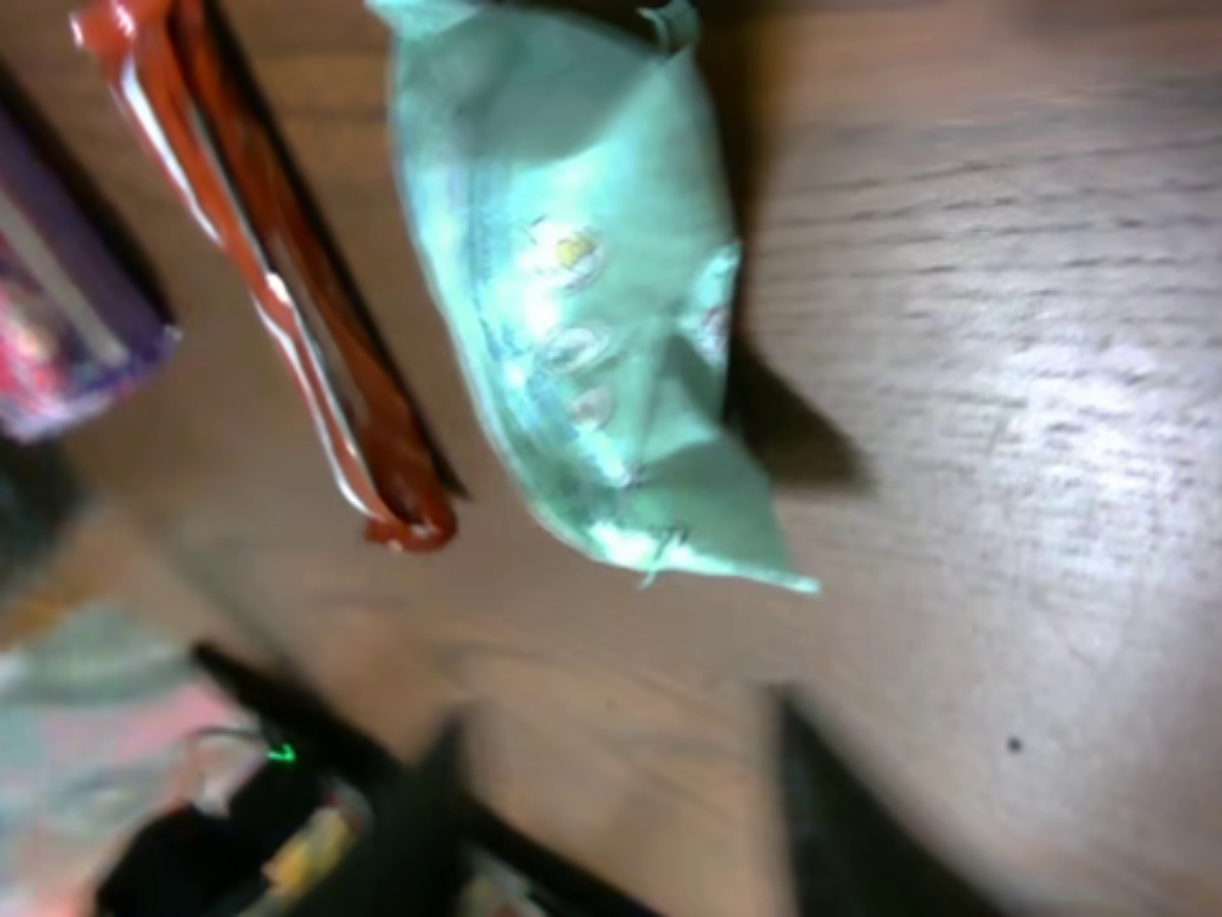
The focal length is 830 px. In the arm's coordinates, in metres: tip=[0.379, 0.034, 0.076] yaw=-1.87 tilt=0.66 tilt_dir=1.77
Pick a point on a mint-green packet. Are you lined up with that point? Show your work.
Mint-green packet: pixel (551, 123)
Where the gripper would land if lowered vertically: (876, 382)
Offset right in the image ~ -0.051 m
Offset up in the image ~ 0.044 m
Image right, in the arm's axes = (cos(yaw), sin(yaw)) = (cos(-1.87), sin(-1.87)) = (-0.295, -0.956)
Image up, in the arm's axes = (-sin(yaw), cos(yaw)) = (0.956, -0.295)
Move = offset right * image right + offset up * image up = -0.051 * (-0.295, -0.956) + 0.044 * (0.956, -0.295) = (0.057, 0.036) m
New position = tip + move = (0.379, 0.034) + (0.057, 0.036) = (0.436, 0.070) m
Length of the move = sqrt(0.057**2 + 0.036**2) = 0.067 m
Lined up (within 0.02 m)? 0.067 >= 0.02, so no
